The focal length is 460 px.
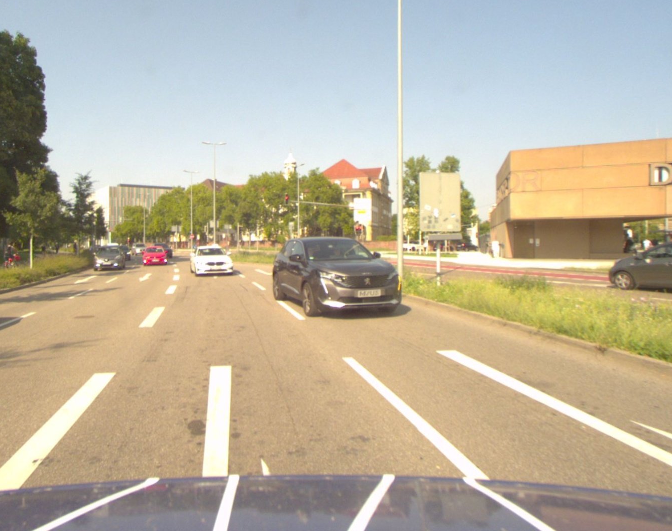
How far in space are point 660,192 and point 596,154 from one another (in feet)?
13.3

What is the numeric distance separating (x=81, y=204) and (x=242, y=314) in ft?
84.6

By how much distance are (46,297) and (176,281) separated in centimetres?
613

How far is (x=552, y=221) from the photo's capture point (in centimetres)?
3750

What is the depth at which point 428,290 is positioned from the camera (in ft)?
38.6

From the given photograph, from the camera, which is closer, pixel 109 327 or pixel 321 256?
pixel 109 327

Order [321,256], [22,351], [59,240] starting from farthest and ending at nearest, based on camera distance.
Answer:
1. [59,240]
2. [321,256]
3. [22,351]

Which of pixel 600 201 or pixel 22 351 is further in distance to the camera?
pixel 600 201

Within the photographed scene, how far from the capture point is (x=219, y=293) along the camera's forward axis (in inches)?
579

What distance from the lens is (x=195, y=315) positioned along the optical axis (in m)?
10.2

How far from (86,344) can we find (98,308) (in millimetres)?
4812

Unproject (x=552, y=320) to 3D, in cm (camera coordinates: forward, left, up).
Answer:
(828, -326, -85)

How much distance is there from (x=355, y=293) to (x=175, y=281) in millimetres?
12095

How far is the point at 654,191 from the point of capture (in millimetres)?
32893

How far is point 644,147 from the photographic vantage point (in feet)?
108

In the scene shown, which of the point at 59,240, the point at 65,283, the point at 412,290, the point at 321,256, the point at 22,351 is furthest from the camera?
the point at 59,240

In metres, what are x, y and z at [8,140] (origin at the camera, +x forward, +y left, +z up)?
(29.84, 24.92, 9.45)

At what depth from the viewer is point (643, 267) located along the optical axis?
1499cm

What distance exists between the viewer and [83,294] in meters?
14.5

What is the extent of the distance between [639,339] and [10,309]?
43.2 feet

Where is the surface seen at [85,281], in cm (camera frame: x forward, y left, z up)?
(2001, 1217, -79)

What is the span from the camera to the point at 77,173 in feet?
97.6

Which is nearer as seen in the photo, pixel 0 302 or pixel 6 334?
pixel 6 334
